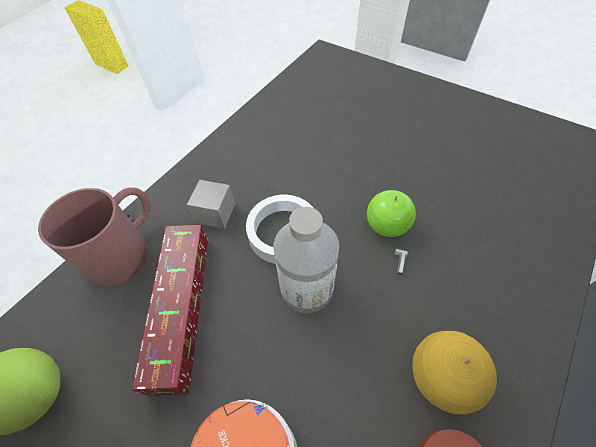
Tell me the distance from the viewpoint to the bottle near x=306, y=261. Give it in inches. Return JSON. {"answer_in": 12.9}
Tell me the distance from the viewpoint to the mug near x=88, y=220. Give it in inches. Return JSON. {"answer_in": 17.7}
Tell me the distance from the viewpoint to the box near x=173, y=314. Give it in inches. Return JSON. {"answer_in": 15.1}
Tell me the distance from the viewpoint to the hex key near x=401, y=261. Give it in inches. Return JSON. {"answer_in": 17.6}
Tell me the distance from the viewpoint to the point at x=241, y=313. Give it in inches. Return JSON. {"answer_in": 16.7}
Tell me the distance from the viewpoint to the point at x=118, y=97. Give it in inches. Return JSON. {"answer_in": 86.0}
